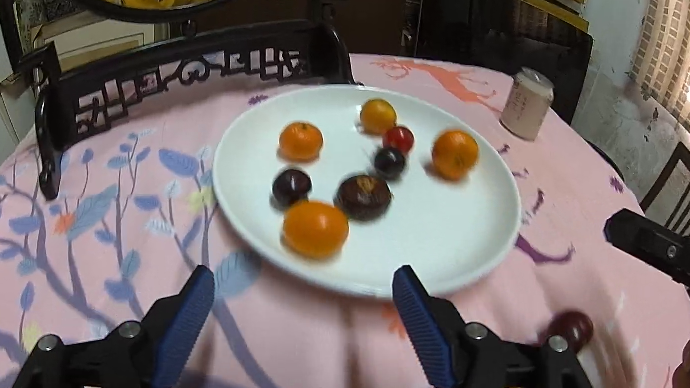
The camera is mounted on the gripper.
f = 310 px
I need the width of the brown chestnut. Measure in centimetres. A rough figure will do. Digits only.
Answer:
4
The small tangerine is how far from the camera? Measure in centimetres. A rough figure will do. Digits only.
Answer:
26
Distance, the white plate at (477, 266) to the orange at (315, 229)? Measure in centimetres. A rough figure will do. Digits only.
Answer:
11
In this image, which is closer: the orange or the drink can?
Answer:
orange
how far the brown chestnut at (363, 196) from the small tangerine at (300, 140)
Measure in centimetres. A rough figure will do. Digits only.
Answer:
8
